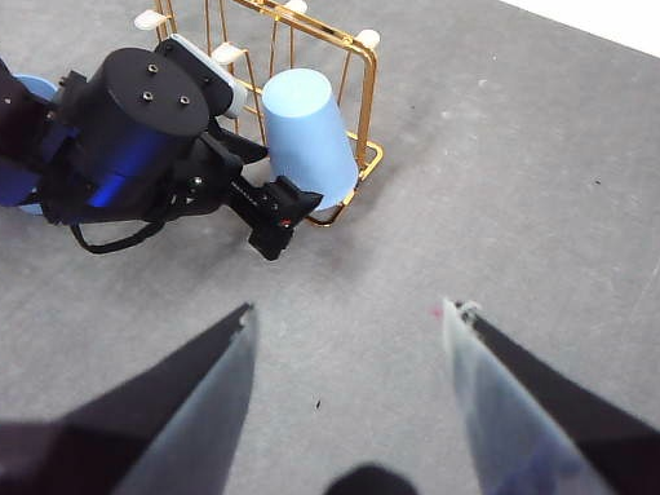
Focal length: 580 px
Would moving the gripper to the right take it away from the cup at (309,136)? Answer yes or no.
Yes
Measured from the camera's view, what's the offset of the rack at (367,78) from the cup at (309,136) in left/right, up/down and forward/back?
Right: 46 millimeters, up: 52 millimeters, forward: 27 millimeters
